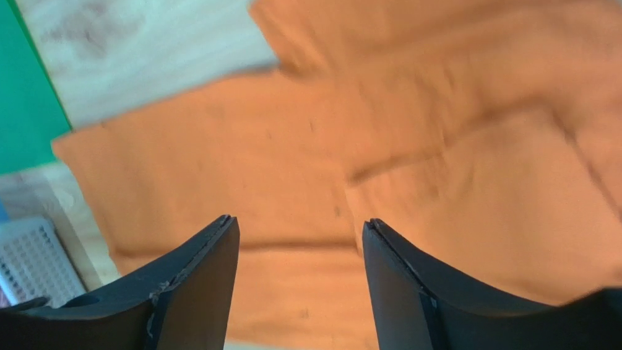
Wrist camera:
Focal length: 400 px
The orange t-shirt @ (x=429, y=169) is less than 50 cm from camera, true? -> yes
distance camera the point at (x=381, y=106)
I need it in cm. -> 30 cm
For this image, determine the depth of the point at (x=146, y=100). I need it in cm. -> 41 cm
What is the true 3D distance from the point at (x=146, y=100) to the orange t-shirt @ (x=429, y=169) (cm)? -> 29 cm
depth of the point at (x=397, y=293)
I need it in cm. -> 9 cm
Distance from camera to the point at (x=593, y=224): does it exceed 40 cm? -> no
